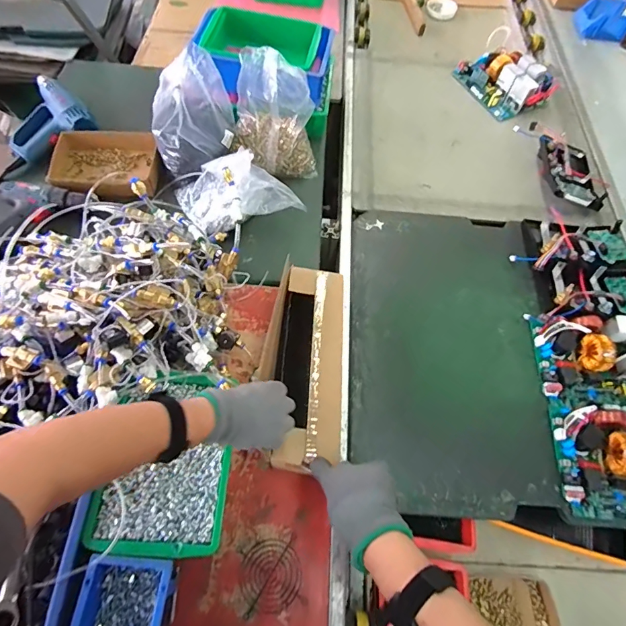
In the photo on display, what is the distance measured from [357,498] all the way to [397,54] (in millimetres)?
1205

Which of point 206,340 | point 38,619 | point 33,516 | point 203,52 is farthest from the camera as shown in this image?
point 203,52

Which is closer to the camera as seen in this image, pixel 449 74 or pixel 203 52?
pixel 203 52

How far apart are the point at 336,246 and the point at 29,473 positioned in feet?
2.225

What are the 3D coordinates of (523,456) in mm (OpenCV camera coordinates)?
(341, 232, 662)

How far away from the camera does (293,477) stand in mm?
645

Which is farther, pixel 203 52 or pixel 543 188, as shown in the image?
pixel 543 188

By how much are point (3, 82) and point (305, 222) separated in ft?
4.822

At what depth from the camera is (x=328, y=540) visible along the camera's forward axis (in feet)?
1.956

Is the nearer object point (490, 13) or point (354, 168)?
point (354, 168)

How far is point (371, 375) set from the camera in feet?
2.327

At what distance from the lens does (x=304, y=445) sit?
1.859ft

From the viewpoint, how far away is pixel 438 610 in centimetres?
34.5

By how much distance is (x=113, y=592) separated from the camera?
0.537 metres

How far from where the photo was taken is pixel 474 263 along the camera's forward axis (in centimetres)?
83.5

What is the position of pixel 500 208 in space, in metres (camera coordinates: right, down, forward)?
(0.419, -0.233, 0.914)

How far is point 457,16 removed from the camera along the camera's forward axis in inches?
53.70

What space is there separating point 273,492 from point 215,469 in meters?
0.106

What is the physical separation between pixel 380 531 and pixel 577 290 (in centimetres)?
59.3

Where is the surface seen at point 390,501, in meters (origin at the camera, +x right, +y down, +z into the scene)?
(0.088, 0.213, 0.462)

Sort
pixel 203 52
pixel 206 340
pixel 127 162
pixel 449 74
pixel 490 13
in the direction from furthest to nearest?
1. pixel 490 13
2. pixel 449 74
3. pixel 127 162
4. pixel 203 52
5. pixel 206 340

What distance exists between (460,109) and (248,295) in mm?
755

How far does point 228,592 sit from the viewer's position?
572 mm
